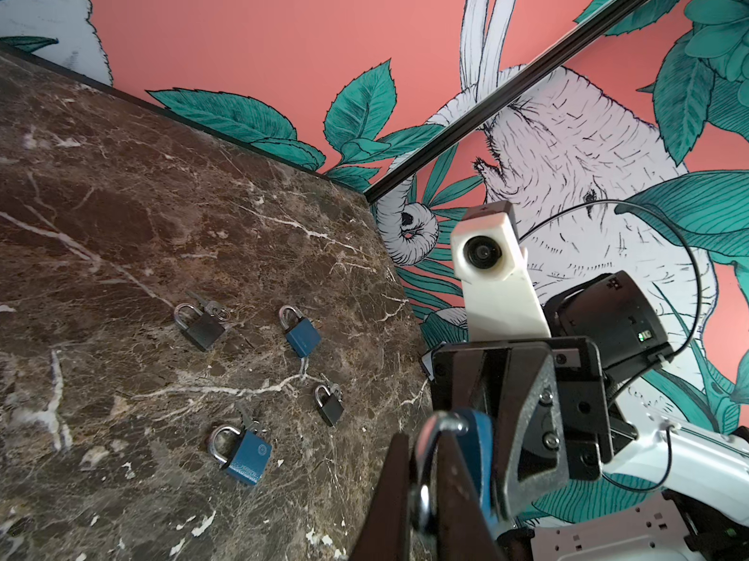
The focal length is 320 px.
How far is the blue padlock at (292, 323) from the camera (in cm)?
44.7
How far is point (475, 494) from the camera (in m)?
0.07
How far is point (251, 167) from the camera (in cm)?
54.0
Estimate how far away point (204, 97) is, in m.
0.49
